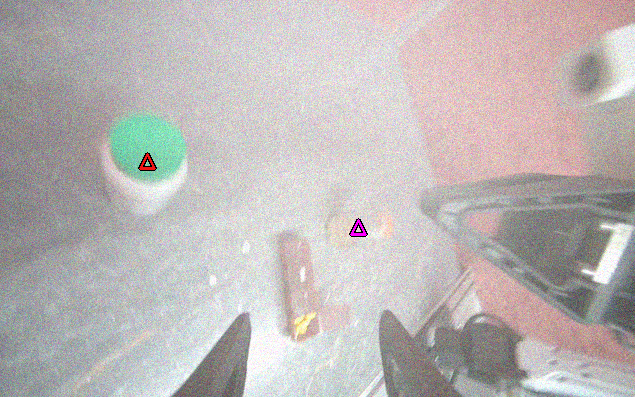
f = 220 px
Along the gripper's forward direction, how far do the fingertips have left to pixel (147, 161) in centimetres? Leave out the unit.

7.4

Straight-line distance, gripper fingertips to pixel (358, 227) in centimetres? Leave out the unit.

22.8

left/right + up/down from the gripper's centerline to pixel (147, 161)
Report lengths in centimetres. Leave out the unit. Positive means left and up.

+10.3, +4.4

